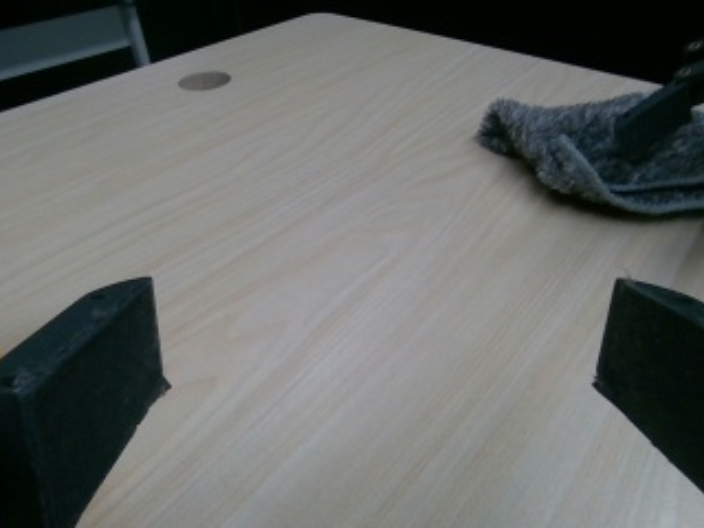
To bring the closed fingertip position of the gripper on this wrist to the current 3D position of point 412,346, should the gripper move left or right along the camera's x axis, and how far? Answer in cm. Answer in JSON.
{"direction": "right", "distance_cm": 2.0}

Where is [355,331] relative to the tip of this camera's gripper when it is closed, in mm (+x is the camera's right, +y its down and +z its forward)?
(-5, 24, 105)

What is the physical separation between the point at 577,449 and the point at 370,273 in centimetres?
11.9

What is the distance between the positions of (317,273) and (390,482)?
0.11 m

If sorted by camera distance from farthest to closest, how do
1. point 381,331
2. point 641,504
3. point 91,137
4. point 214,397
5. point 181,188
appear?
1. point 91,137
2. point 181,188
3. point 381,331
4. point 214,397
5. point 641,504

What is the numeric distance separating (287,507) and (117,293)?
0.11 m

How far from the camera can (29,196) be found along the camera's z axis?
302mm

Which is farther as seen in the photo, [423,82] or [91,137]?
[423,82]

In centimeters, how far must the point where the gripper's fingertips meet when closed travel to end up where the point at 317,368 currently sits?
10.0

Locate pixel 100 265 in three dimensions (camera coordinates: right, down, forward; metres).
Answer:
(-0.136, 0.001, 0.252)

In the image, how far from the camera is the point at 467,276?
245mm

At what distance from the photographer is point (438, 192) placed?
30.3 centimetres

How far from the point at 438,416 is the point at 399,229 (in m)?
0.12

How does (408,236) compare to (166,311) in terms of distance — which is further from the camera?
(408,236)

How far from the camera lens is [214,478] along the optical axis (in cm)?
16.7

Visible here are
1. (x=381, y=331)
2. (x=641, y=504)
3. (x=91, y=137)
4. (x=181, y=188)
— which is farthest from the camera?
(x=91, y=137)

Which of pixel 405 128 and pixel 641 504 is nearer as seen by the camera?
pixel 641 504

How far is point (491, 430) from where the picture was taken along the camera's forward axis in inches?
7.17

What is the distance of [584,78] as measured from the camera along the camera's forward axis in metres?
0.44

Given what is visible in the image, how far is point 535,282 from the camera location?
0.793 ft

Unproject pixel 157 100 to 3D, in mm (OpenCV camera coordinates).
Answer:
(-173, -146, 415)

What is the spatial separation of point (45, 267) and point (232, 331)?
12.0cm

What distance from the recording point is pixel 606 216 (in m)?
0.28

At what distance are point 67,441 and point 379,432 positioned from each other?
134mm

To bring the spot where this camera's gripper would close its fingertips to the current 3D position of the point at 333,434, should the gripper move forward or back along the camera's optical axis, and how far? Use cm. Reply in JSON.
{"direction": "forward", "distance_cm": 6.7}

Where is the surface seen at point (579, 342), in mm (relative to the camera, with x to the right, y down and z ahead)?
(100, 35, 214)

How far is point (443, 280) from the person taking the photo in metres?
0.24
